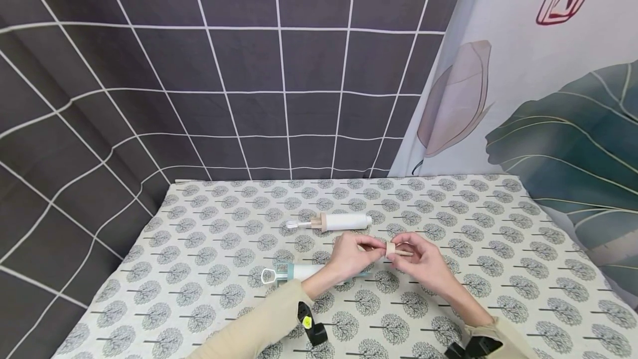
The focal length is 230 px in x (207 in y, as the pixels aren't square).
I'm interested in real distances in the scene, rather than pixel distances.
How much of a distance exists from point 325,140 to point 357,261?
35.5 cm

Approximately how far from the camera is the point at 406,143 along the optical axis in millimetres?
624

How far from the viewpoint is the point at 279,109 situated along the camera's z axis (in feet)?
1.779

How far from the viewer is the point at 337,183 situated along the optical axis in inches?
27.61

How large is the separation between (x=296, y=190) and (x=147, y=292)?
1.365 feet

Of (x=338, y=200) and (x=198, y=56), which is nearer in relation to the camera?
(x=198, y=56)

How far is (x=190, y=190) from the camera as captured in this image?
682 mm

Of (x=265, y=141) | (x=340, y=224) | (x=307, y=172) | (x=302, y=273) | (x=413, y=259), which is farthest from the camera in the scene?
(x=307, y=172)

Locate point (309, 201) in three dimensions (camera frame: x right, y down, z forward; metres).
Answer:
(-0.018, 0.068, 0.650)

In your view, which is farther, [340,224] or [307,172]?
[307,172]

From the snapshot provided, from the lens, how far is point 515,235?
55.0cm

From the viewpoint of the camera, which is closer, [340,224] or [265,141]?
[340,224]

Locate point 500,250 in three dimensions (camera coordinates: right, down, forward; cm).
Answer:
(41.2, 17.5, 52.2)

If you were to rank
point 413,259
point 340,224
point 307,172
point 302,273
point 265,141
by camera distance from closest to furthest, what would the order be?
point 413,259, point 302,273, point 340,224, point 265,141, point 307,172

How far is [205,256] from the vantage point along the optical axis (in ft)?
1.748

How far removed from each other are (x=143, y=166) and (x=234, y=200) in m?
0.249

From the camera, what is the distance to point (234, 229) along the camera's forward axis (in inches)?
22.93

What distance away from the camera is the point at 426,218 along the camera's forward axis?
59.4 centimetres

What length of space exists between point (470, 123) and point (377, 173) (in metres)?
0.269

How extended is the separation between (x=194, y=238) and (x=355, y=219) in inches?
15.40

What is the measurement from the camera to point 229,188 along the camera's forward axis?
0.690m

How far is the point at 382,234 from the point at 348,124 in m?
0.309

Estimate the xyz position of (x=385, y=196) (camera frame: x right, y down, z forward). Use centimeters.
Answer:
(19.6, 5.4, 65.8)
